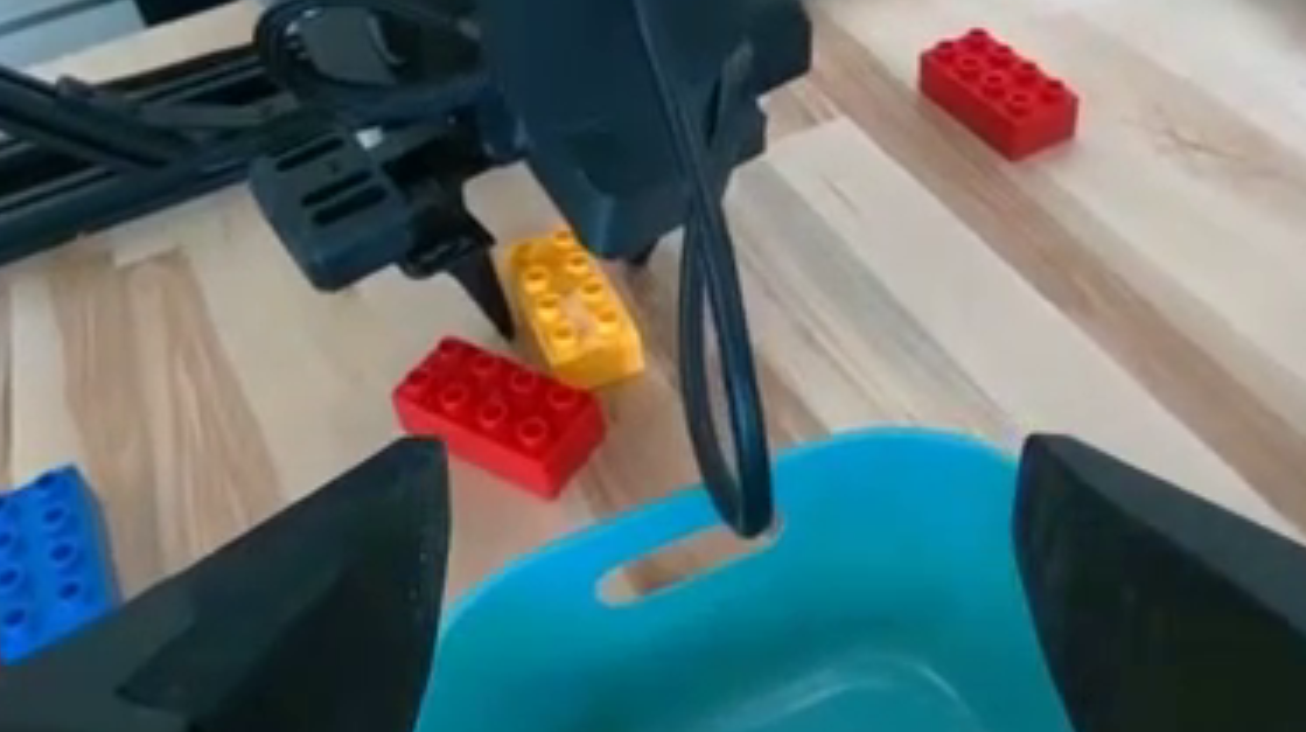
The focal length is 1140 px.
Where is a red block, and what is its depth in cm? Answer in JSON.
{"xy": [519, 425], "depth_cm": 35.4}
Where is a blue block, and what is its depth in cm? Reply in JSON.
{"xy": [43, 551], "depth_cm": 34.3}
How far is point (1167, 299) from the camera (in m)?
0.387
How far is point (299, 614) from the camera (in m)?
0.070
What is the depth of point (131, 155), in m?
0.484
